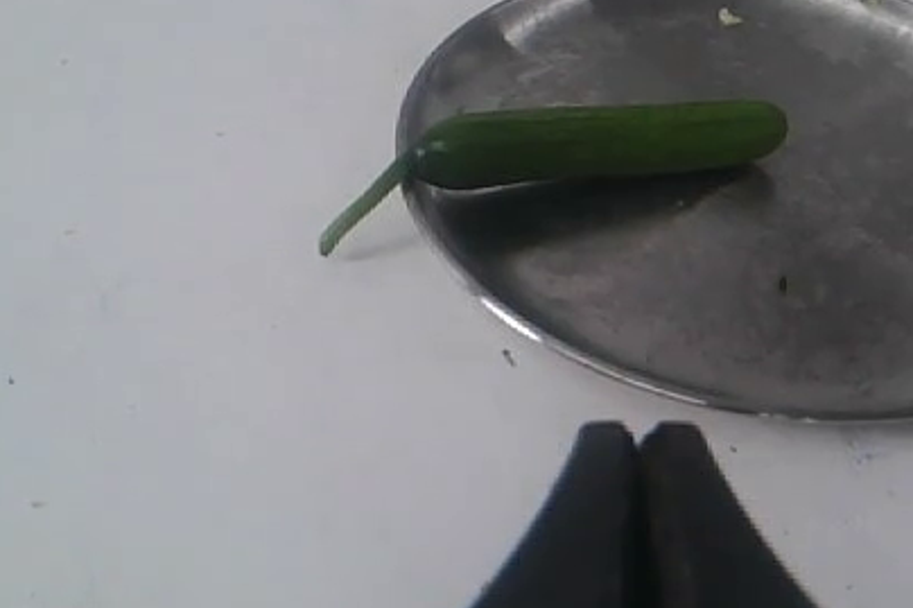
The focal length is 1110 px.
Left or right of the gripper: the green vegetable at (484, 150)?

left

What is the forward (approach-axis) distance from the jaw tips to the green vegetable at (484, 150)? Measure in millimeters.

222

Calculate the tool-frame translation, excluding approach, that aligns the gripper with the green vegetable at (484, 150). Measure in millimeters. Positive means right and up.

[-44, -30]

